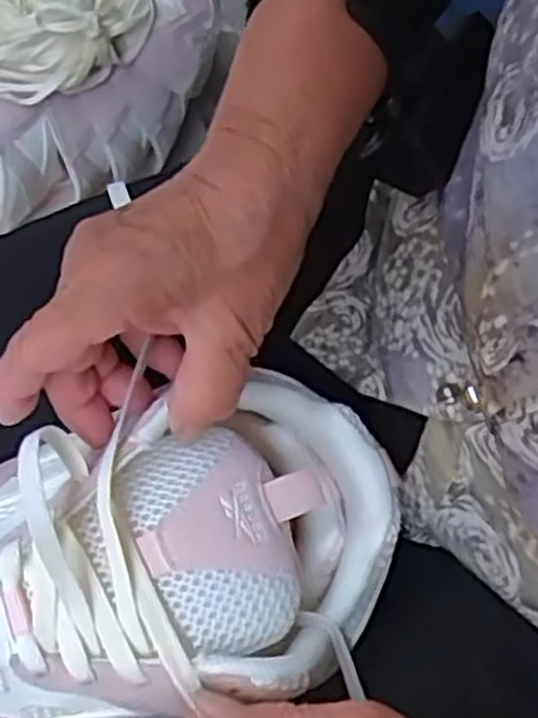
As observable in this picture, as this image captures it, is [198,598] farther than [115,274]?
Yes

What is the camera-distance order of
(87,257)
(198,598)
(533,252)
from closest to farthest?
1. (533,252)
2. (87,257)
3. (198,598)

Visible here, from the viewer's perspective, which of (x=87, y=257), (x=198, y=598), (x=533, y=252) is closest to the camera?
(x=533, y=252)

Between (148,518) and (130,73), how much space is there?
1.510 feet

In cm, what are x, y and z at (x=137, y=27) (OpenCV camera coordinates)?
(-10.2, -25.5, 65.2)

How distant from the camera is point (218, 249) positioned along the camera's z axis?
276mm

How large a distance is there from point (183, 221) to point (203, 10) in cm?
47.3

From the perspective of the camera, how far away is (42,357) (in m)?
0.28

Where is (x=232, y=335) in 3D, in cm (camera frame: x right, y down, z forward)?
(-1.3, -0.8, 28.4)

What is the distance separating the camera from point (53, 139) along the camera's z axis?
0.68 m

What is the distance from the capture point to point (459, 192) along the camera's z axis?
0.32m

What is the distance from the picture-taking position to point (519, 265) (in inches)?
9.96

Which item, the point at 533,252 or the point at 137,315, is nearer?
the point at 533,252

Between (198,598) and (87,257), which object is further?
(198,598)

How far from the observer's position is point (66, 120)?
0.67 m

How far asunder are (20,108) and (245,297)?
17.80 inches

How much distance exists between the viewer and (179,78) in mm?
698

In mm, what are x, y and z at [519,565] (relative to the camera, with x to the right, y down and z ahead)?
(93, 77, 332)

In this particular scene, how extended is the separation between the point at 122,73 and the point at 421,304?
419mm

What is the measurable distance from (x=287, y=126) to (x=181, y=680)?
0.614 ft

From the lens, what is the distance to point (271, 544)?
31.3 centimetres

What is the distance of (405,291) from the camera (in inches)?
13.69

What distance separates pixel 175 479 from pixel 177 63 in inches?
18.45
